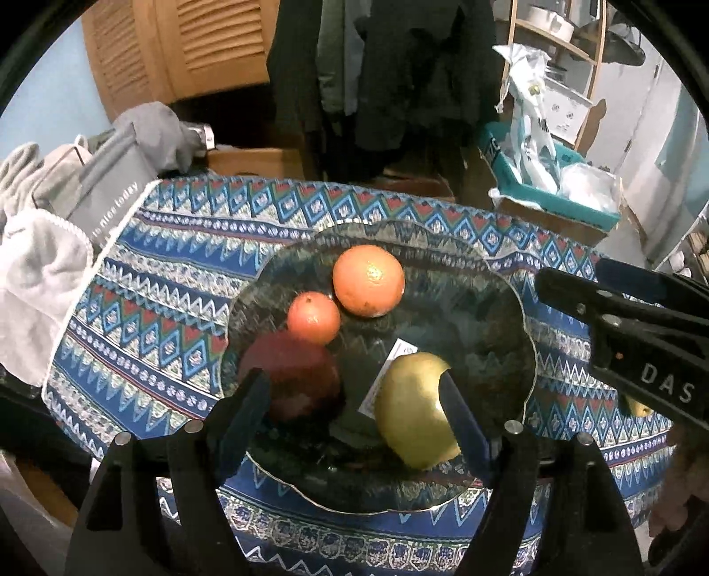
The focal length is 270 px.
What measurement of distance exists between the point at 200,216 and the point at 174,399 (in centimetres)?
24.0

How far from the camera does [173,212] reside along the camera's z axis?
319 millimetres

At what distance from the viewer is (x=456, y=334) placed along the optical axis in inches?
9.38

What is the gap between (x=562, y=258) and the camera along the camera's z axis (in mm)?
273

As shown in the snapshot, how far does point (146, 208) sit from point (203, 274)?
19.3cm

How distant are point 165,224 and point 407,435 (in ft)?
1.285

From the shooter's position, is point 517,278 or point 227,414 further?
point 517,278

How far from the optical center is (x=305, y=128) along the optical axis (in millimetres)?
484

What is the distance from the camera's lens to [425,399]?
14.7 centimetres

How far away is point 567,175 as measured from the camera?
0.413 metres

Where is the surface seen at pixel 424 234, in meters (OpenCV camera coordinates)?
(0.069, -0.062, 0.249)

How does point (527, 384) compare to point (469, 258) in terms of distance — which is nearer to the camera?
point (527, 384)

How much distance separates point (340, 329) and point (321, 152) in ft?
2.232

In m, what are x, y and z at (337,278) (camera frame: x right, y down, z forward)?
(-0.012, -0.016, 0.217)

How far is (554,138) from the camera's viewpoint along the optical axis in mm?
518

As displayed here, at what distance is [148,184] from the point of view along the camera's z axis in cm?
34.2

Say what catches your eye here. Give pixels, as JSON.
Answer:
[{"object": "white sticker", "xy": [400, 348]}, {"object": "grey bag", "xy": [111, 186]}, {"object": "glass plate", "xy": [487, 310]}]

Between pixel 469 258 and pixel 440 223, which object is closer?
pixel 469 258
